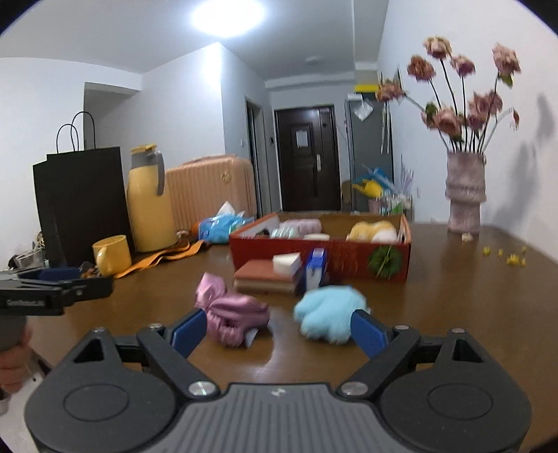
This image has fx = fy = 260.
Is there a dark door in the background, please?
Yes, there is.
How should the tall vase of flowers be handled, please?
Gently, keeping it upright
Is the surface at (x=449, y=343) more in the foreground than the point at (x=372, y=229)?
yep
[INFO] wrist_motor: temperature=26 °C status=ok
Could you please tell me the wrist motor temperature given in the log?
26 °C
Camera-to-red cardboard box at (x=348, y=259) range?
About 413 millimeters from the camera.
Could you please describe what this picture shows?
A robot gripper's view of a brown tabletop holding soft-looking bundles, a reddish box of assorted items, a black bag and a tall vase of flowers, in a white-walled room with a dark door.
